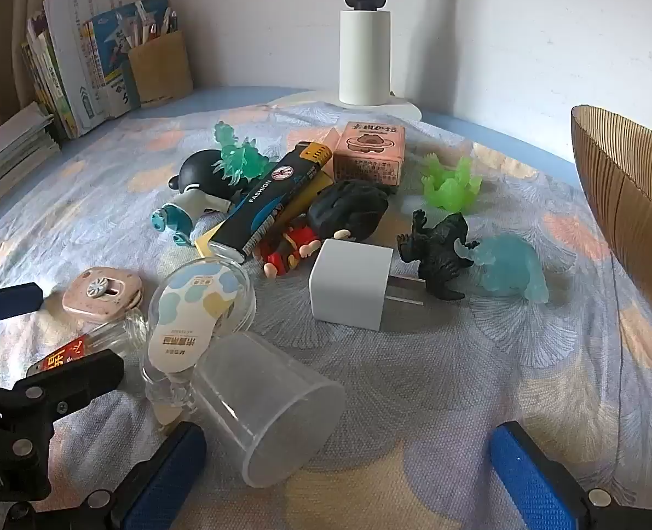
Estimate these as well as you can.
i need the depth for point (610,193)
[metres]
~0.121 m.
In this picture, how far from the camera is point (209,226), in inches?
~7.9 in.
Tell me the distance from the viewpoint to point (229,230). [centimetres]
~15.5 cm.
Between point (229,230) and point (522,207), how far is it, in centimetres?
~18.5 cm.
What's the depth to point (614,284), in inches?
~6.0 in.
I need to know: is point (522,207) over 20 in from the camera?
No.
